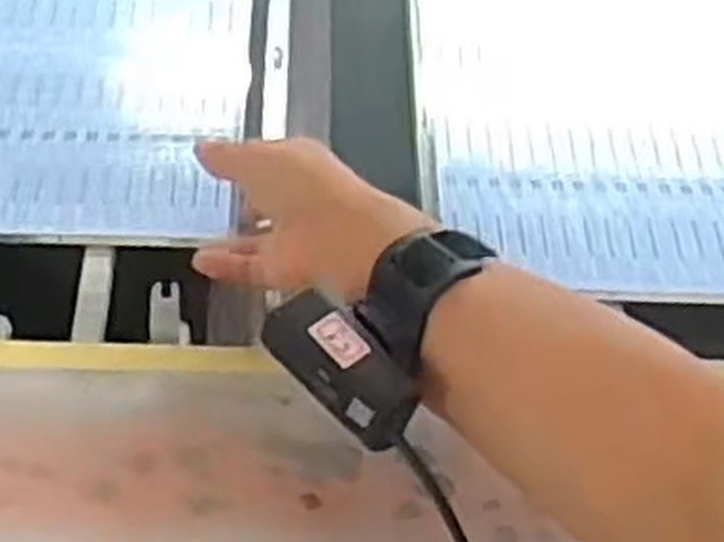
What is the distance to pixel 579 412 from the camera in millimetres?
398

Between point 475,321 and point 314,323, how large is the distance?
0.066 m

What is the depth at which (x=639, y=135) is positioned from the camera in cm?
72.6

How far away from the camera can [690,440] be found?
1.214ft

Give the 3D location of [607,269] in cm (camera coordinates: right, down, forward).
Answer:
(14.6, -0.1, 66.5)

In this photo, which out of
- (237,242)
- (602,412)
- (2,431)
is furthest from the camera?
(237,242)

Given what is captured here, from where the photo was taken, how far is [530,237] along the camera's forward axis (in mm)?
673

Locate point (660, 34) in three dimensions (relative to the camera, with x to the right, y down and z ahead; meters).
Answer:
(0.212, -0.168, 0.794)

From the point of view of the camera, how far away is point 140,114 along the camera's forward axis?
0.706 m

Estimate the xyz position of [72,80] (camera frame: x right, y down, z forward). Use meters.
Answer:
(-0.189, -0.125, 0.720)

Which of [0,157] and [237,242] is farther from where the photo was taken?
[0,157]

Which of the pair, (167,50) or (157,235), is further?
(167,50)

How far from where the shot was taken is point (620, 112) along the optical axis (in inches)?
29.12

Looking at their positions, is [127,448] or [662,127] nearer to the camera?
[127,448]

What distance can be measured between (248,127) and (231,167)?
0.510ft

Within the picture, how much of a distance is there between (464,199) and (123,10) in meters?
0.275

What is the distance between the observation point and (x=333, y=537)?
1.614ft

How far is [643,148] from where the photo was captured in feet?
2.360

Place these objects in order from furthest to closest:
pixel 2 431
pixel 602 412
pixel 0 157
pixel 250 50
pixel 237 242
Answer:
pixel 250 50, pixel 0 157, pixel 237 242, pixel 2 431, pixel 602 412

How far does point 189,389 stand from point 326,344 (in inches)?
4.18

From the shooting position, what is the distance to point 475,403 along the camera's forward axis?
1.435 ft

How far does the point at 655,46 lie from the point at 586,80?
0.222 feet

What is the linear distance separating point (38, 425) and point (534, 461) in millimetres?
234
